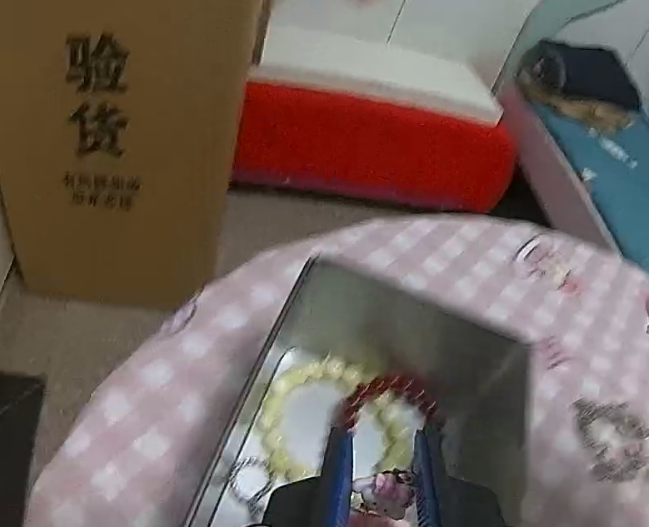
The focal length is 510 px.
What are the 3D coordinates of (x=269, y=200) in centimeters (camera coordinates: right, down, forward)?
(-15.1, -17.3, 139.4)

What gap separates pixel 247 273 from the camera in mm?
273

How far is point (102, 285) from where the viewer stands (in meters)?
1.030

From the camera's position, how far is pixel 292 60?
118.7 centimetres

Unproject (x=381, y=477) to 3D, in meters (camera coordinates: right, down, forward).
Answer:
(0.014, 0.055, 0.125)

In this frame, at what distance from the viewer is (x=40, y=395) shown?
0.887 meters

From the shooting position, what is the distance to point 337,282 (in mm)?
202

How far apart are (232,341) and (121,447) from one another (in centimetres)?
7.4

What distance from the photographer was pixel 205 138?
2.706ft

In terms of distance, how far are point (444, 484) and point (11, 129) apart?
912 millimetres

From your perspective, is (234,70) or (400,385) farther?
(234,70)

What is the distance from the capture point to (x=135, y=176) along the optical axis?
0.856 metres

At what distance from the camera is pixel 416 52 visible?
56.78 inches

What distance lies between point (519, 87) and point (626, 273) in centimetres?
121.0

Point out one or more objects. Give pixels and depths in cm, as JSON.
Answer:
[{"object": "small pinkish trinket", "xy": [386, 493], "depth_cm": 12.2}, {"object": "metal tin", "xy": [471, 373], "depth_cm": 21.2}]

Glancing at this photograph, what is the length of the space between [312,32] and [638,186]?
97.9 cm

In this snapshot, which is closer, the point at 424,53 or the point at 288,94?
the point at 288,94
